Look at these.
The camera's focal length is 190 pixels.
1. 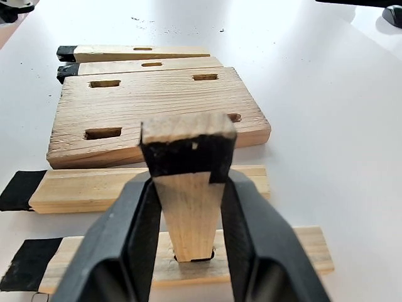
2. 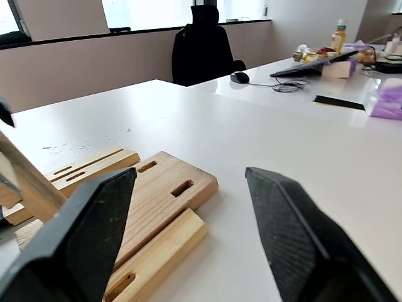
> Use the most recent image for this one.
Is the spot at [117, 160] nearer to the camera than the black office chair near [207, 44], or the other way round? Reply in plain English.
The spot at [117, 160] is nearer the lens.
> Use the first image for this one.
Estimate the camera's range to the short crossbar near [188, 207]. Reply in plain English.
I'd say 84 mm.
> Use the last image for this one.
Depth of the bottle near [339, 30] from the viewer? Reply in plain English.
Maybe 1001 mm.
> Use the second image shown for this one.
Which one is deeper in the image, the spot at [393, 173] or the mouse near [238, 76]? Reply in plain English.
That would be the mouse near [238, 76].
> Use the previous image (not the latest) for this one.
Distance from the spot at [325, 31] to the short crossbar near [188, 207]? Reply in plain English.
I'd say 507 mm.
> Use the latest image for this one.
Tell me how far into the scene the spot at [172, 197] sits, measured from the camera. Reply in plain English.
It's 261 mm away.
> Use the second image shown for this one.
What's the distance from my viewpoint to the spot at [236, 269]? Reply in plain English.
About 201 mm from the camera.
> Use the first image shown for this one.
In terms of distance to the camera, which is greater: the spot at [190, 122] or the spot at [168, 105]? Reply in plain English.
The spot at [168, 105] is further away.
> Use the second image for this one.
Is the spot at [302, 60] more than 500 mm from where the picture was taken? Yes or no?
Yes.
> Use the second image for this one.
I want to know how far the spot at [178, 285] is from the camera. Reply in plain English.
Roughly 193 mm from the viewpoint.
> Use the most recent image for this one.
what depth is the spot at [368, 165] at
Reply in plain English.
I'd say 318 mm.
